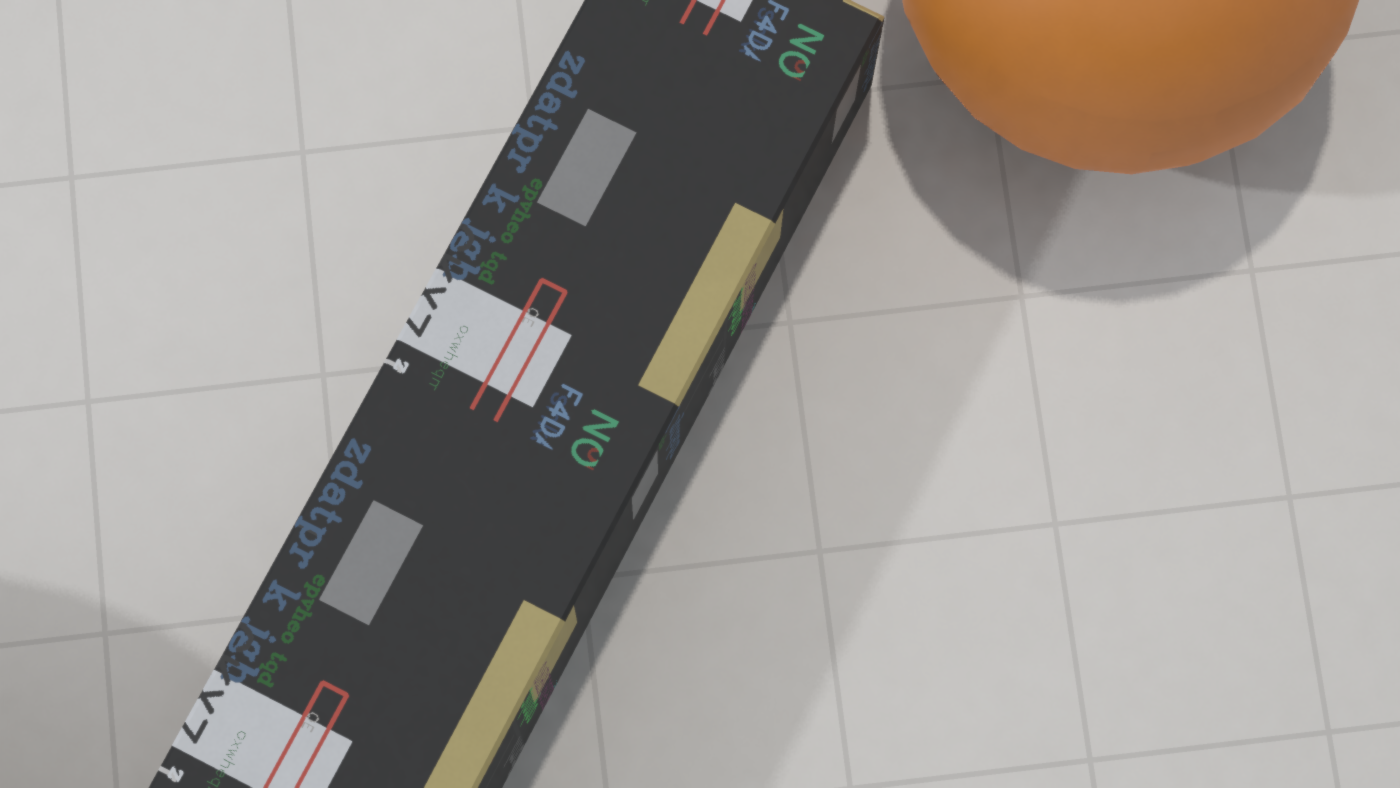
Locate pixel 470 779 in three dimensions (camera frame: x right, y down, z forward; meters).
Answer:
(-0.037, 0.062, 0.491)

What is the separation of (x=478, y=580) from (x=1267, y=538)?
0.142 metres

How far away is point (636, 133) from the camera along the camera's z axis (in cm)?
51.7

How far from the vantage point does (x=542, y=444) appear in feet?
1.654

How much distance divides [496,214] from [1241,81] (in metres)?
0.125

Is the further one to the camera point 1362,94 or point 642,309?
point 1362,94

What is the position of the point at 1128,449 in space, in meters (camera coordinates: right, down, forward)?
(0.076, 0.010, 0.543)

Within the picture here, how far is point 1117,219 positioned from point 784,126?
72mm

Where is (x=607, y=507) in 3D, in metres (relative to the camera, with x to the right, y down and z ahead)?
(-0.015, 0.019, 0.502)

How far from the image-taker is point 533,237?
51.2cm

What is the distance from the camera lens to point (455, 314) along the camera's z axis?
0.509 m

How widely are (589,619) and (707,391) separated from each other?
0.045m

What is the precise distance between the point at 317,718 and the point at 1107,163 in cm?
16.2

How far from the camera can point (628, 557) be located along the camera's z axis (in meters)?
0.537

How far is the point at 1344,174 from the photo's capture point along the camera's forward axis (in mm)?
555

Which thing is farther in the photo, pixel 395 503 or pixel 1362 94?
pixel 1362 94

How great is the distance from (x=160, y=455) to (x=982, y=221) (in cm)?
15.3

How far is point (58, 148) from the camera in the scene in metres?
0.554

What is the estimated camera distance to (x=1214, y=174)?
1.820ft

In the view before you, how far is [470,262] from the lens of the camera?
1.677 ft

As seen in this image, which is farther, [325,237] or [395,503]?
[325,237]
